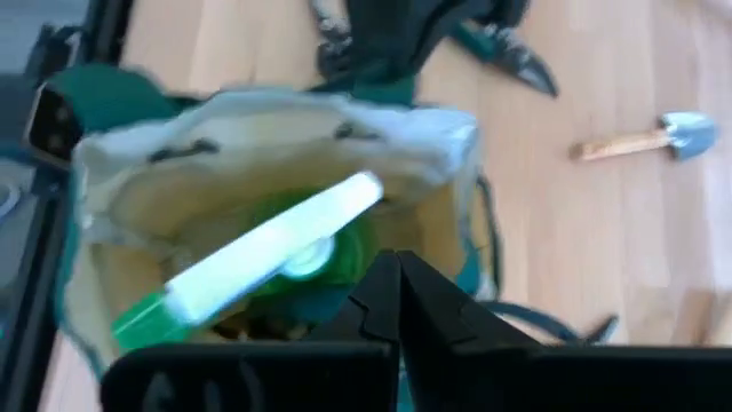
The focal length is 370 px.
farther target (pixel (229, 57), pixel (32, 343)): pixel (229, 57)
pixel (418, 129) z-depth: 15.6 centimetres
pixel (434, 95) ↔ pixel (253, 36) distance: 15.4 centimetres
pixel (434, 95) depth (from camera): 31.3 centimetres
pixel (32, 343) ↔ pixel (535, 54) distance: 44.3 centimetres
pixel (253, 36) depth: 29.2 centimetres
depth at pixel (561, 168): 32.6 centimetres
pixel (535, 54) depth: 34.1 centimetres
